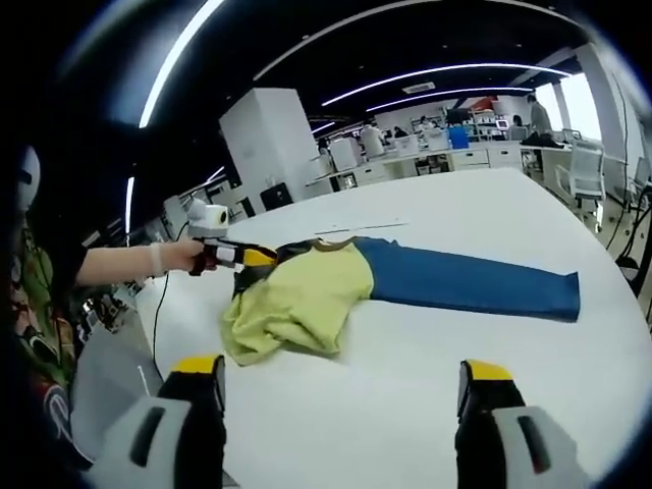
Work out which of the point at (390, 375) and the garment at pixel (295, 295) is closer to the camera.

the point at (390, 375)

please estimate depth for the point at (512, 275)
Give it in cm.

22.3 centimeters

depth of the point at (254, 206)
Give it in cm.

330.7 centimeters

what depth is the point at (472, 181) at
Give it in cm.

65.1 centimeters

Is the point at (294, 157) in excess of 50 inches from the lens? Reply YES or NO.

YES

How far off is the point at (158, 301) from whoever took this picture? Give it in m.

0.679 meters

